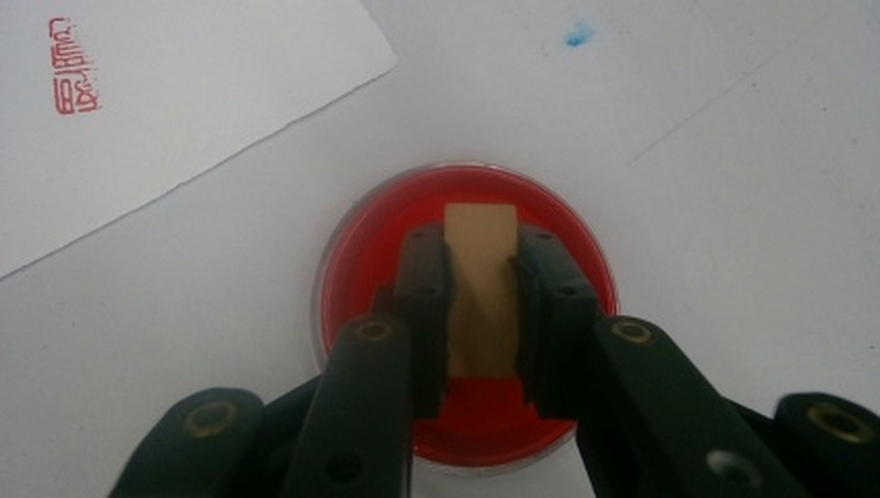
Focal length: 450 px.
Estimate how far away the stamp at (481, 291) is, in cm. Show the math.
Real span ≈ 3.5 cm
Opposite edges: (481, 204), (481, 376)
Span in the image = 376 − 204 = 172 px
Distance = focal length × real span ÷ span in the image = 450 × 3.5 ÷ 172 = 9.2 cm
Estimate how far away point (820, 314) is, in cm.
14.4
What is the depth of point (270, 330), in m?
0.119
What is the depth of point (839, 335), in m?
0.143
